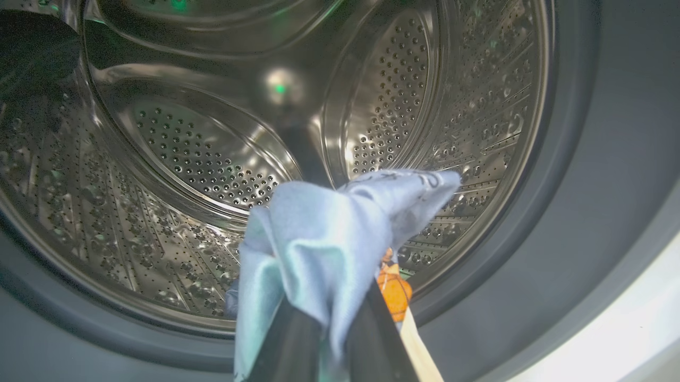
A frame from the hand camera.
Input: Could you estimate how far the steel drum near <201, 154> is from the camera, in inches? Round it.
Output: Its depth is about 16 inches.
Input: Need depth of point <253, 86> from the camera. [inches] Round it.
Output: About 15 inches from the camera.
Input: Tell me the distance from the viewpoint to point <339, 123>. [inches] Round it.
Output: It's about 17 inches away.
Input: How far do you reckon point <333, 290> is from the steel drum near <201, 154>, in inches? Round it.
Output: Around 16 inches.
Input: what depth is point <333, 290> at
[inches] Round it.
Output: Approximately 3 inches.
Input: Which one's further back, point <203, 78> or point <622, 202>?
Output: Probably point <203, 78>.
